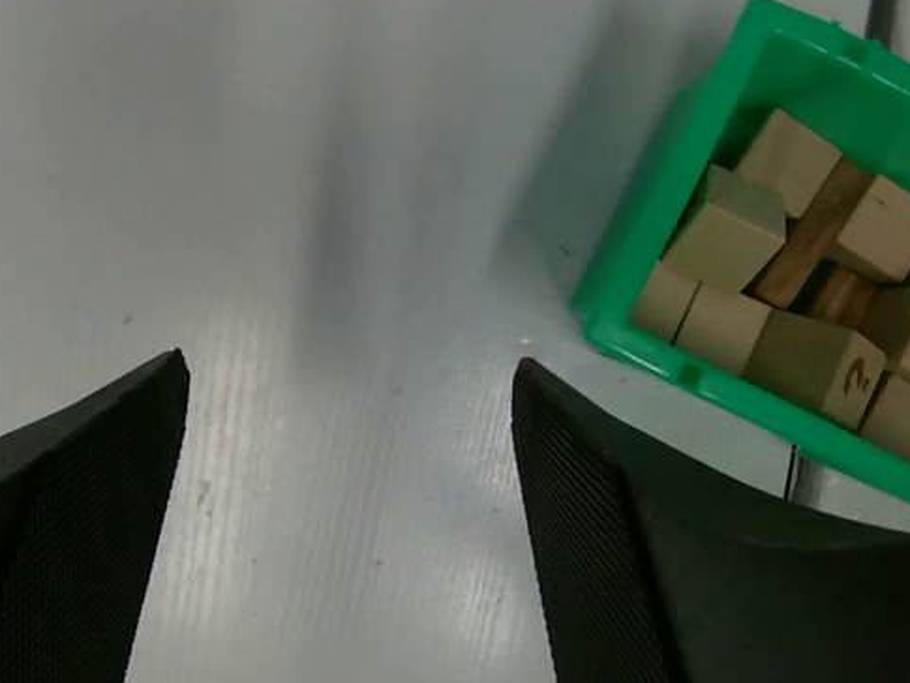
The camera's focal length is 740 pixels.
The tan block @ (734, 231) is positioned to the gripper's right.
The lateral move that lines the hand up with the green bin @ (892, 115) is 17 cm right.
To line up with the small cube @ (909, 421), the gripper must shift right.
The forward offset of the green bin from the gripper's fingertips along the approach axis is 11 cm.
